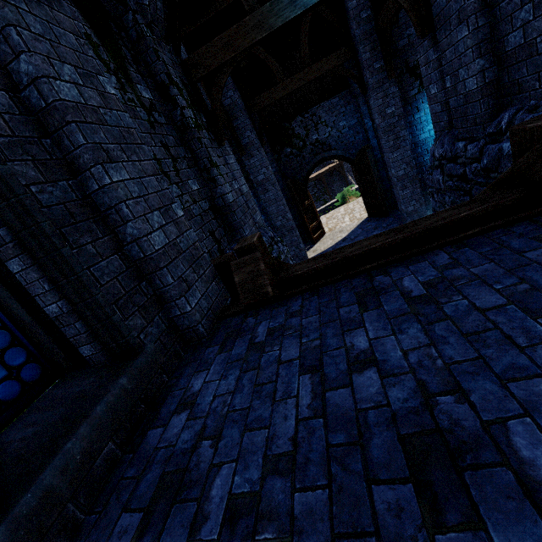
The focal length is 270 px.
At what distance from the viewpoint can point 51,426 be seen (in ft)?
5.60

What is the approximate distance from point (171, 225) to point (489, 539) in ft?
10.9

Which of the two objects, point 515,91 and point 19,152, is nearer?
point 19,152

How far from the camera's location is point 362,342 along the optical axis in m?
2.05

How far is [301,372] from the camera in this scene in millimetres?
2053

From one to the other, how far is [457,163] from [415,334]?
477 centimetres

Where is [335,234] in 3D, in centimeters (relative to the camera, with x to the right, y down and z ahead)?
(343, -195, 1434)

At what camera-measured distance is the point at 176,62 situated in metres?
5.28

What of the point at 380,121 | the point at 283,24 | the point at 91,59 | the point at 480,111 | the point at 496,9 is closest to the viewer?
the point at 91,59

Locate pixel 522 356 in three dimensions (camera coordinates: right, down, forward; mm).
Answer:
(1341, 459, 1447)

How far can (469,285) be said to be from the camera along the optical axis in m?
2.10

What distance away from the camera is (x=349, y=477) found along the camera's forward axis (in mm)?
1295

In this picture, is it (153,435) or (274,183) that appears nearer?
(153,435)

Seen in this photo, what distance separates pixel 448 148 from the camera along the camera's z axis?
532 cm

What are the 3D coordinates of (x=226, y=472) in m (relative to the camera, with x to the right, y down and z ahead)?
(-0.26, 1.18, 1.59)

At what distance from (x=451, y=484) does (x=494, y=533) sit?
0.57 feet

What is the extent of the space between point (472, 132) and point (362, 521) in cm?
585

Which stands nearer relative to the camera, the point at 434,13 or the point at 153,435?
the point at 153,435

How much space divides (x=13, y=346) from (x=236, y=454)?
1.86m

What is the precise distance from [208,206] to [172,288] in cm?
260

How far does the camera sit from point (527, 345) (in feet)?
4.90

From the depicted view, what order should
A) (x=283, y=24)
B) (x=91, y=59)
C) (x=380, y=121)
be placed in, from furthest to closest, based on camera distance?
1. (x=380, y=121)
2. (x=283, y=24)
3. (x=91, y=59)

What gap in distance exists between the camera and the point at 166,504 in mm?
1573
